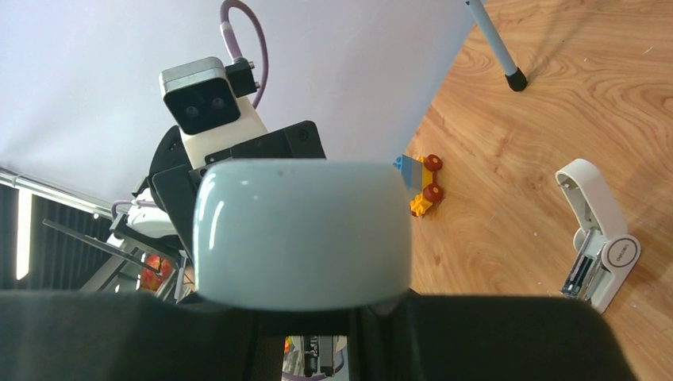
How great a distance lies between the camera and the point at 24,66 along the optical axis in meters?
0.756

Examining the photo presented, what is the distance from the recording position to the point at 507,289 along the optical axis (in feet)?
1.063

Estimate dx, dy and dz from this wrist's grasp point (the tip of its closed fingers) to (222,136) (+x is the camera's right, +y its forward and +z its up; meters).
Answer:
(-0.072, 0.092, 0.056)

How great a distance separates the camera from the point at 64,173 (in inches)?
34.54

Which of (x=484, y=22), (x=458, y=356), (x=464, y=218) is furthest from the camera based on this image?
(x=464, y=218)

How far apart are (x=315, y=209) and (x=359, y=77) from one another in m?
0.730

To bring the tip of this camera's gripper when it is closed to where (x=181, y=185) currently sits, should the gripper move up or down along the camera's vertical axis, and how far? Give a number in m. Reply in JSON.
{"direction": "up", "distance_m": 0.022}

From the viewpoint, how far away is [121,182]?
2.888 ft

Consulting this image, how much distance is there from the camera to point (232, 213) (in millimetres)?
72

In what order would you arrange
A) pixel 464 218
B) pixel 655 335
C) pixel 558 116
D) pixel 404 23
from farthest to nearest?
pixel 404 23, pixel 464 218, pixel 558 116, pixel 655 335

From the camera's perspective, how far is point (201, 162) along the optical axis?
0.242 meters

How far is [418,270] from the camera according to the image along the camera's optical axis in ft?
1.651

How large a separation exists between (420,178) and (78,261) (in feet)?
14.150

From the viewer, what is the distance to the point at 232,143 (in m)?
0.241

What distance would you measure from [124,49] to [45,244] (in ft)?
10.710

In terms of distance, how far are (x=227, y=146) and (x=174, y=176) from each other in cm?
4.2

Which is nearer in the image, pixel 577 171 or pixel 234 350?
pixel 234 350

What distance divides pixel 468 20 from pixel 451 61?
0.084m

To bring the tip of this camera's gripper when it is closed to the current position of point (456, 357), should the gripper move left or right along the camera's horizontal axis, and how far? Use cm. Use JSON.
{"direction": "right", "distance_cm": 1.7}

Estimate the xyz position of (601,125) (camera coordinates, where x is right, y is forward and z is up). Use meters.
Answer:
(0.231, 0.290, 0.054)

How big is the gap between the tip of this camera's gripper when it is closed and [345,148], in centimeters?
68.8

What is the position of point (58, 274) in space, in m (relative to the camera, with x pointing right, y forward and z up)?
(-2.729, 3.353, -0.850)

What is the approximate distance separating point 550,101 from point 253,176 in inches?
15.56

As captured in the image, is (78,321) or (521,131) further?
(521,131)

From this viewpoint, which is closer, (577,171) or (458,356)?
(458,356)

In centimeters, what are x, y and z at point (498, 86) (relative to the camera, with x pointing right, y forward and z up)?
(23.3, 48.1, 14.5)

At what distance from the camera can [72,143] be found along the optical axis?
837 millimetres
